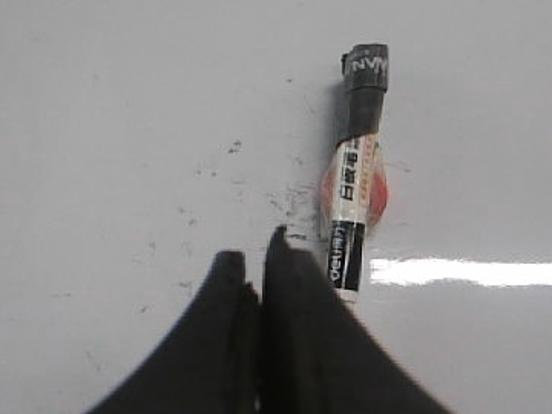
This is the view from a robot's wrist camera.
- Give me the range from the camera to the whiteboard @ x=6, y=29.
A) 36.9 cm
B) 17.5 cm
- A) 36.9 cm
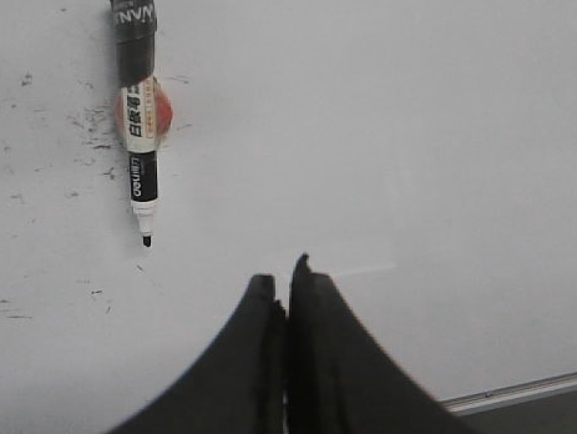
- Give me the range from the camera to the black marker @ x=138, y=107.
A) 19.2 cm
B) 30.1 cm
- B) 30.1 cm
